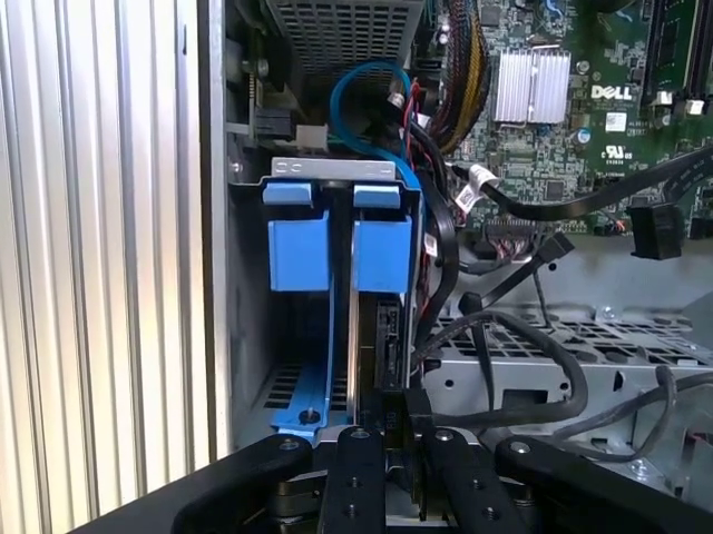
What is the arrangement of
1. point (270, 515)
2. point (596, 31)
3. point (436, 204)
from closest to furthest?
1. point (270, 515)
2. point (436, 204)
3. point (596, 31)

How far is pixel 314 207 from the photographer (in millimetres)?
162

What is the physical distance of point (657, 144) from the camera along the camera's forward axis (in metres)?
0.285

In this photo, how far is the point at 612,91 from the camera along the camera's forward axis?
0.916ft

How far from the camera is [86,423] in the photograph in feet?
1.100

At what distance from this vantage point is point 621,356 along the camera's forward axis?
241 millimetres

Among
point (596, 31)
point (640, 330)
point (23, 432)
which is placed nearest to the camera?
point (596, 31)

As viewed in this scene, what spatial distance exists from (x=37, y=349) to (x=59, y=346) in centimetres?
1.7

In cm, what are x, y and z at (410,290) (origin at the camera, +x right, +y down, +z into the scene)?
(2.1, 0.7, 17.0)

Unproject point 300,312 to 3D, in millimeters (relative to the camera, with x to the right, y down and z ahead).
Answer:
(-40, 28, 309)

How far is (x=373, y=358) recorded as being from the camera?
173 millimetres

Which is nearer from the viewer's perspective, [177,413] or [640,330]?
[640,330]

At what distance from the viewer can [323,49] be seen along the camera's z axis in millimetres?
187

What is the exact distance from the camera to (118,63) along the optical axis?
0.962 feet

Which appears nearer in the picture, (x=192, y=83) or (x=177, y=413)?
(x=192, y=83)

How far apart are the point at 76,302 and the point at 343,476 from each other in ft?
0.999

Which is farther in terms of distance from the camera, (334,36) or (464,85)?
(464,85)

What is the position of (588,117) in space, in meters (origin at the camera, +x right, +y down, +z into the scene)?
(0.150, -0.100, 0.282)

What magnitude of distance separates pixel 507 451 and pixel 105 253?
0.306m

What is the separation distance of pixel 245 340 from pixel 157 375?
0.569 ft

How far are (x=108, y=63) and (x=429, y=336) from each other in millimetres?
277

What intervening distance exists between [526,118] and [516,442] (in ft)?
0.759

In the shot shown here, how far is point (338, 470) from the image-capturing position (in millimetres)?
95
